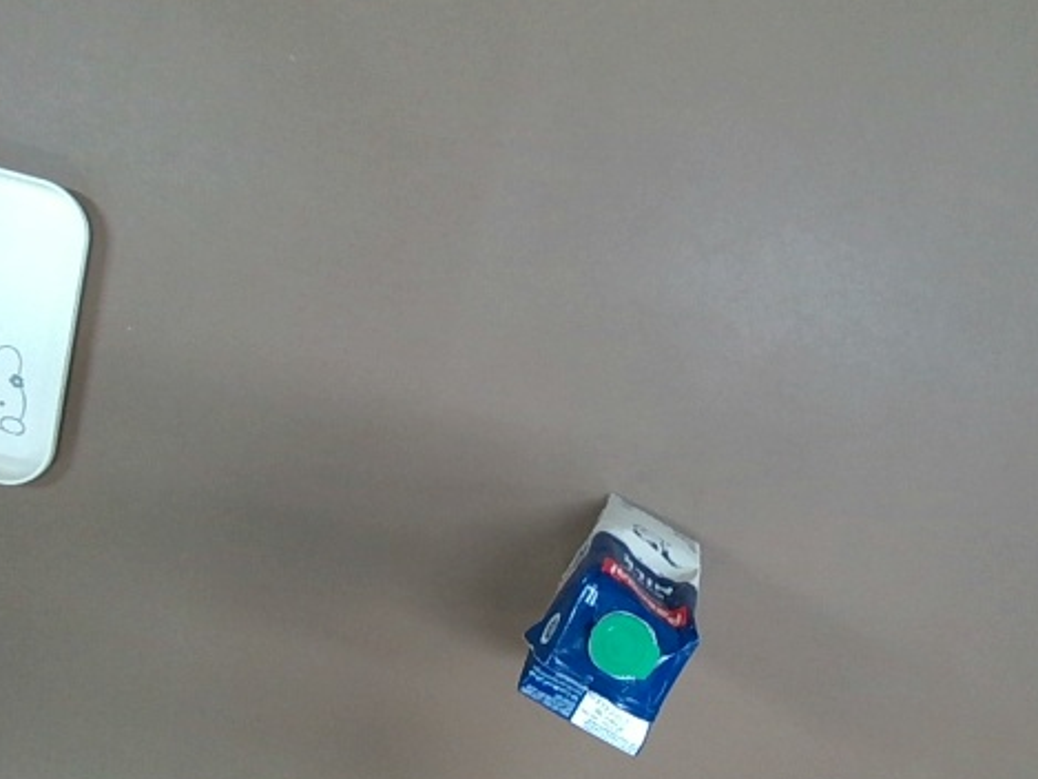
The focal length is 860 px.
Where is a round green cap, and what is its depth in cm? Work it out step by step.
Pixel: (625, 649)
Endpoints: (589, 645), (658, 645)
Apparent span = 658 - 589 = 69 px
Real span ≈ 3.4 cm
Depth = focal length × real span / apparent span = 860 × 3.4 / 69 = 42.4 cm
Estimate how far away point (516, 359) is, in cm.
60.5
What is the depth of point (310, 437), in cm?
62.0
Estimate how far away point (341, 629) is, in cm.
64.3
